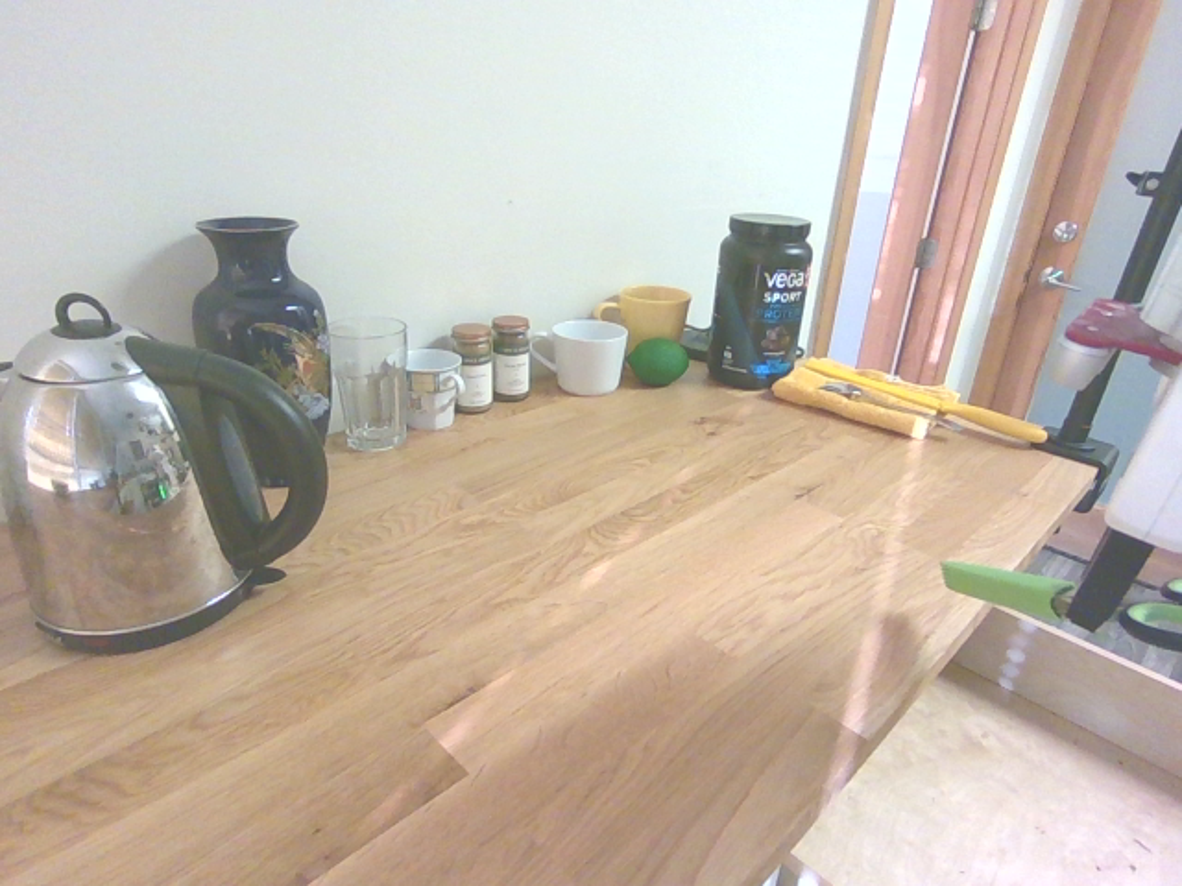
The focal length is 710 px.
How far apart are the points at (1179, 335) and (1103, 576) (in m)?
0.146
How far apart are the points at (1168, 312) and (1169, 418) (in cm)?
7.3
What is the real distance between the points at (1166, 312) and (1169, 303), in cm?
0.5
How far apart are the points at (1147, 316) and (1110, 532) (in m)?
0.119
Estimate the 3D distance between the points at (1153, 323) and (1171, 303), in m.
0.013
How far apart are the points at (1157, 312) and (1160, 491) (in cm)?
10.1
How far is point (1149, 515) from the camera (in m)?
0.318
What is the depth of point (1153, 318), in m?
0.357
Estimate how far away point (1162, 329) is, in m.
0.350
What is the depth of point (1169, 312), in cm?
34.6
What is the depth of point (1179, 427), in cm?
30.6
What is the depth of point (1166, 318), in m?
0.348
